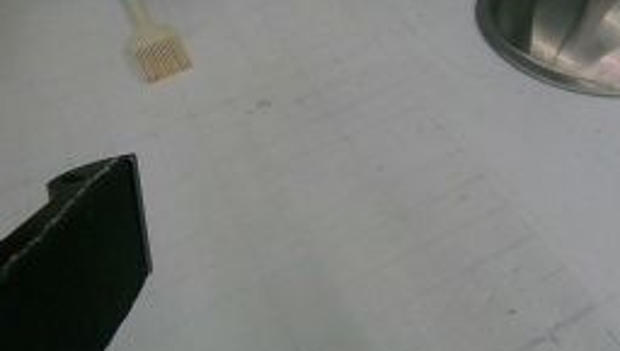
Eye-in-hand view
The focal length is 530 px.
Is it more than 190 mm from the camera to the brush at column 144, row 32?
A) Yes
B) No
A

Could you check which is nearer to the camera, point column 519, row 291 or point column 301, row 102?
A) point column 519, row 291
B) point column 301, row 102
A

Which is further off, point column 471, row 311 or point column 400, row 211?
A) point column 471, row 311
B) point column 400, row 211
B

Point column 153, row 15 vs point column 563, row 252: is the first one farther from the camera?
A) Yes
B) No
A

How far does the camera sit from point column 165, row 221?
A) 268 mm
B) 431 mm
A

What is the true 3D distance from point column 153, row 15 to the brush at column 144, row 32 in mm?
21 mm

